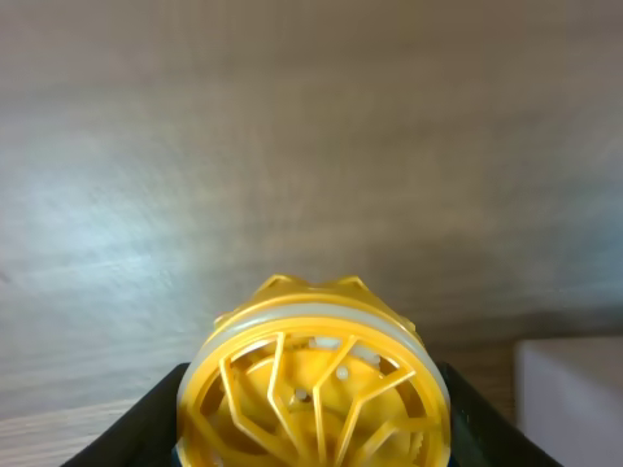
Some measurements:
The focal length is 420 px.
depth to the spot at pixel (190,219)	7 in
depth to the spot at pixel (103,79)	7 in
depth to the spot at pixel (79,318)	8 in
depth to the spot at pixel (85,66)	7 in
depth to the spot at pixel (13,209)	8 in
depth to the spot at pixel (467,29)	7 in
